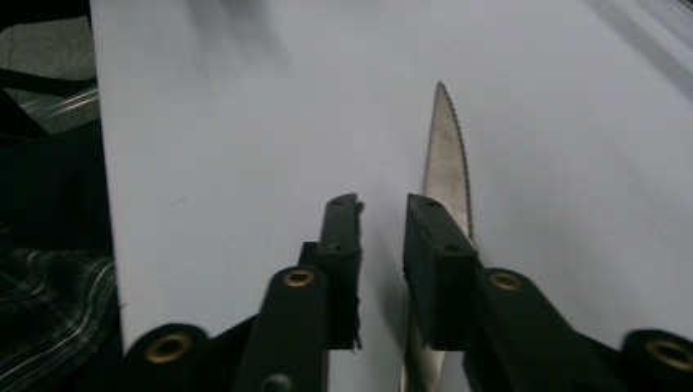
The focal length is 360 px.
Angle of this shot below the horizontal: 65 deg
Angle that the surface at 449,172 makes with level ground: 2 deg
